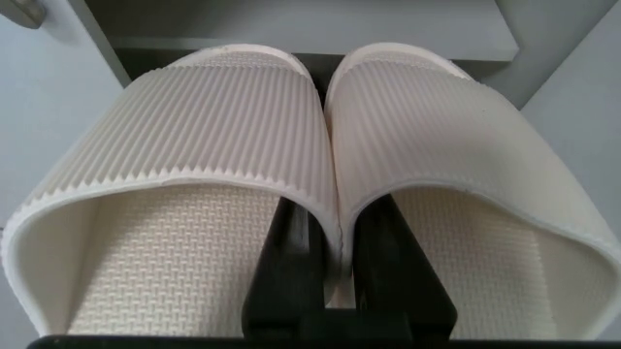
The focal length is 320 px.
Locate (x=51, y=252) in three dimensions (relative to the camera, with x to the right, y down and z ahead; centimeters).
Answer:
(-10.6, 3.3, 12.8)

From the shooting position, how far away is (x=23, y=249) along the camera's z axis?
0.367 feet

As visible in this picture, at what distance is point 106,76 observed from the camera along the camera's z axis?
8.95 inches

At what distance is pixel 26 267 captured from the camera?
0.116 meters

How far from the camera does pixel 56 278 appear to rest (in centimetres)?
13.2

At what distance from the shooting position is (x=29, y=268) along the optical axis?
118 millimetres

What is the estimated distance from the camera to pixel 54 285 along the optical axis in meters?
0.132

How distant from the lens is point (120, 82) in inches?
9.24

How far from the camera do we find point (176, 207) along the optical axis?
14.0cm

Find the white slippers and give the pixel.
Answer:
[223,126]
